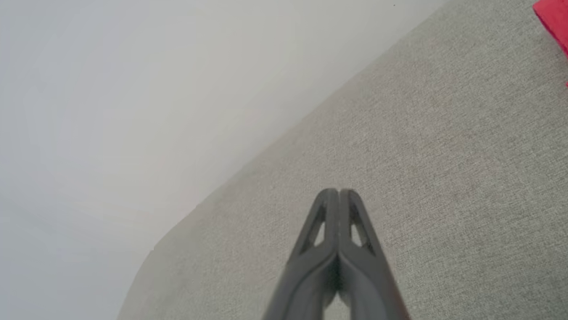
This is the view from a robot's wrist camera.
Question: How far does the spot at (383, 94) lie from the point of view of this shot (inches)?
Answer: It's 13 inches away.

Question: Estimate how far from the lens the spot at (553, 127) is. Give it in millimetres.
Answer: Somewhere near 180 millimetres.

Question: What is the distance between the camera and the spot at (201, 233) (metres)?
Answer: The depth is 0.52 metres.

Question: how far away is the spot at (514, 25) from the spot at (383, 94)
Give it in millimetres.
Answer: The distance is about 122 millimetres.

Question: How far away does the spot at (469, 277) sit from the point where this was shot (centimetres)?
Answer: I'd say 18 centimetres.

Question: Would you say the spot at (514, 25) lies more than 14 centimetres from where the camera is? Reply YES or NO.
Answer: YES

